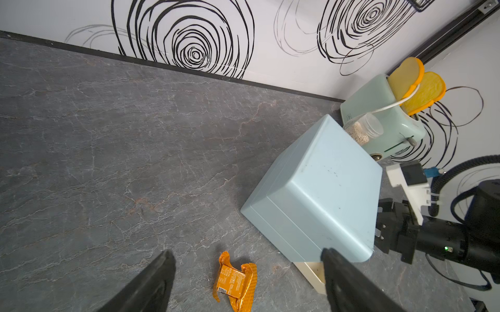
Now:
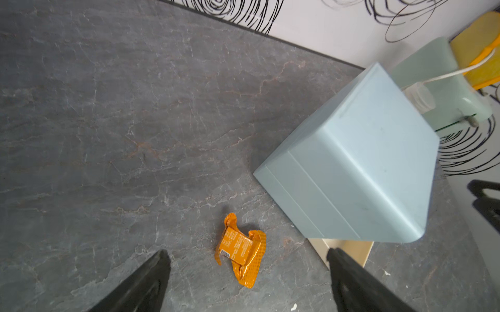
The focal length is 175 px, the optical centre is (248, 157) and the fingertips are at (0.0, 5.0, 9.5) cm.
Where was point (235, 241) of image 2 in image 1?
[230, 277]
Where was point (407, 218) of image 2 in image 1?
[360, 242]
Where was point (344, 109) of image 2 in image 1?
[305, 163]
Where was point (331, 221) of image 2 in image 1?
[307, 248]
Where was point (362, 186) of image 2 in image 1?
[324, 222]
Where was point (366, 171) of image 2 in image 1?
[326, 211]
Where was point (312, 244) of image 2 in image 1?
[297, 267]
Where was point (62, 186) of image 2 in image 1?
[69, 252]
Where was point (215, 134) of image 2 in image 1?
[204, 179]
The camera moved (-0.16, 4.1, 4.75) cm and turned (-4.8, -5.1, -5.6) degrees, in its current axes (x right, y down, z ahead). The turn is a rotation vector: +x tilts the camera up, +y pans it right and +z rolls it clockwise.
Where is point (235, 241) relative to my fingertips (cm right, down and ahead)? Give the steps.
Match in image 1: (230, 277)
Lens distortion: small, but non-square pixels can throw off triangulation
Depth ≈ 23.5 cm
Right of the camera ≈ -1.7 cm
Down from the camera ≈ 10.6 cm
Offset = (right, down, depth) − fingertips = (-1.7, 10.6, 23.5) − (0.0, 5.0, 9.5) = (-1.7, 5.6, 14.0) cm
Is that point where the fingertips would close? no
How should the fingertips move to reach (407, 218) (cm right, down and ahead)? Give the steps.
Match in image 1: (360, 242)
Lens distortion: small
Corrected for the turn = (360, 242) rotated by (4.8, 5.1, 5.6) degrees = (370, 240)
Parallax in x = 370 − 407 = -37 px
Pixels from centre = 370 − 248 = 122 px
Depth = (focal length × move right − pixels from centre × move ahead) / parallax = (175 × (-0.16) − 122 × 4.75) / (-37) = (-28 − 579.5) / (-37) = -607.5 / (-37) = 16.4 cm
Right of the camera ≈ 14.9 cm
Down from the camera ≈ 5.3 cm
Offset = (right, down, depth) − fingertips = (14.9, 5.3, 16.4) − (0.0, 5.0, 9.5) = (14.9, 0.3, 6.9) cm
Is that point where the fingertips would close? no
